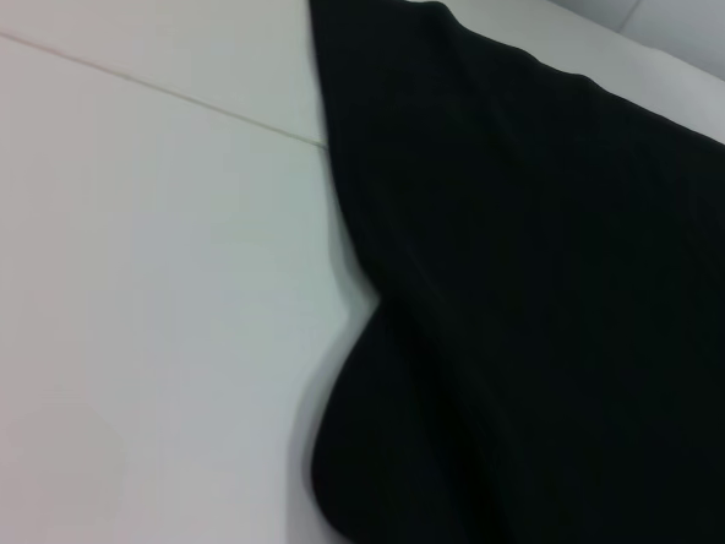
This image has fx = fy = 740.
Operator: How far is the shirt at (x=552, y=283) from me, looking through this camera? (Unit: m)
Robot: Looks like 0.384 m.
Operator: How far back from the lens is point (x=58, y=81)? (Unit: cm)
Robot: About 32.9 cm from the camera.
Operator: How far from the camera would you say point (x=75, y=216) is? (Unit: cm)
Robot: It's about 26.9 cm away.
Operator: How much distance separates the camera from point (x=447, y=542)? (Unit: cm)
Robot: It's 23.0 cm away.
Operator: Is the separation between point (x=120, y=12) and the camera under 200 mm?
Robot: No
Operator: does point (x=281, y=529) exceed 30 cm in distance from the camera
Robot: No
